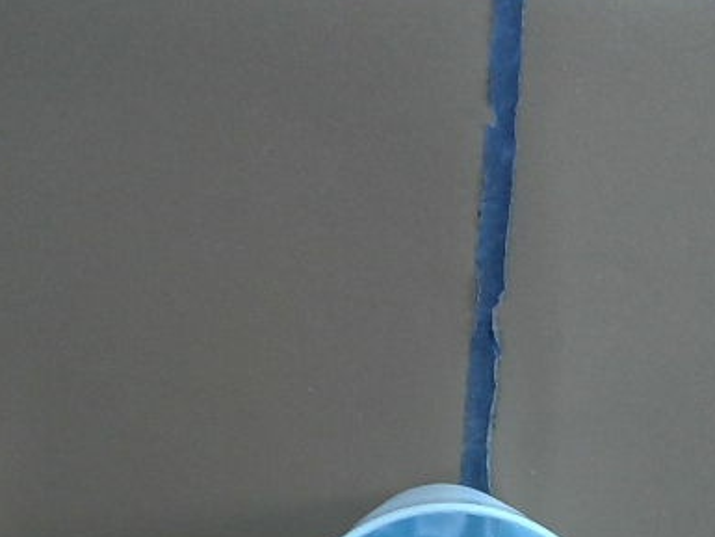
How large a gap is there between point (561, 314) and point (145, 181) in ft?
0.43

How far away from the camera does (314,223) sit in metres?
0.26

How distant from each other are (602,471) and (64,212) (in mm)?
182

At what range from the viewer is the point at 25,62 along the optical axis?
0.27 metres

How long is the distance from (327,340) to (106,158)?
88mm

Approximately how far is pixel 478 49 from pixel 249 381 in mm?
121

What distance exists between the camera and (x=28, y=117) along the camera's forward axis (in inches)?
10.66

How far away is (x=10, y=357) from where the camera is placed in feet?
0.87

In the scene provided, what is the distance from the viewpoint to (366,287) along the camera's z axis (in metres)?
0.26

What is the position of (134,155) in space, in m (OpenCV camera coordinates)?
(-0.068, -0.034, 0.268)

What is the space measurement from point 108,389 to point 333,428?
70mm

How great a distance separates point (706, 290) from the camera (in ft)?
0.83

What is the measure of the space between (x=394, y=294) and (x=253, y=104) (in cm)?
7.2

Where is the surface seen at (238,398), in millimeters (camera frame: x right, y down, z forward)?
(-36, 40, 260)

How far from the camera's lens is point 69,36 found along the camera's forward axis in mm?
272

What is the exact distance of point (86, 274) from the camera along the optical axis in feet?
0.87

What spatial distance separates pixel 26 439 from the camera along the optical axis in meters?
0.26

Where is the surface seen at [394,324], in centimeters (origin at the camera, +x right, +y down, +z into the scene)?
(1.1, 1.7, 25.9)
